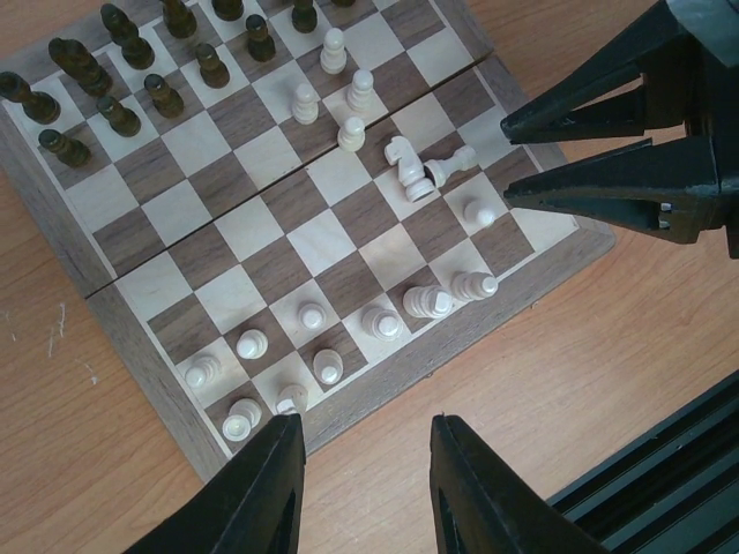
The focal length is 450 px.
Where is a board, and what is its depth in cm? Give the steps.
Pixel: (222, 241)
Edges: (88, 302), (489, 44)
Size in the image = sqrt((489 - 88)^2 + (302 - 44)^2) = 477 px
Physical size ≈ 28.4 cm
Depth = focal length * physical size / size in the image = 450 * 28.4 / 477 = 26.8 cm
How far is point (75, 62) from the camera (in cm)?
23.0
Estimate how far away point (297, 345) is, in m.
0.259
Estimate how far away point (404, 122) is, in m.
0.273
